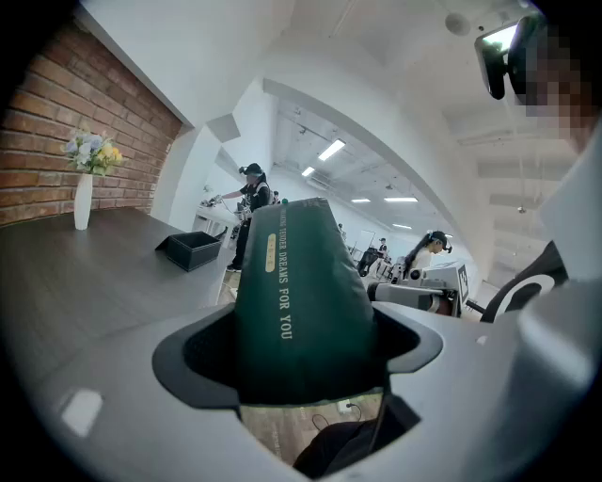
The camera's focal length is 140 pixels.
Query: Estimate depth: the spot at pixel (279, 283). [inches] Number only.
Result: 3.7
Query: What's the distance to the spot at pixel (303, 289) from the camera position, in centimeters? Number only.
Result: 8.8
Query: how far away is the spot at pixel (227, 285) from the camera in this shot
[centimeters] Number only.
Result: 163.2
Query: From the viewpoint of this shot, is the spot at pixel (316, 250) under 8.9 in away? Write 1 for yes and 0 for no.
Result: 1
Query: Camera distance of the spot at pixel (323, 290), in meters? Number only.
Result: 0.086
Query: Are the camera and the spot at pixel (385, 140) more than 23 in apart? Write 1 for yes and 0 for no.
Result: 1
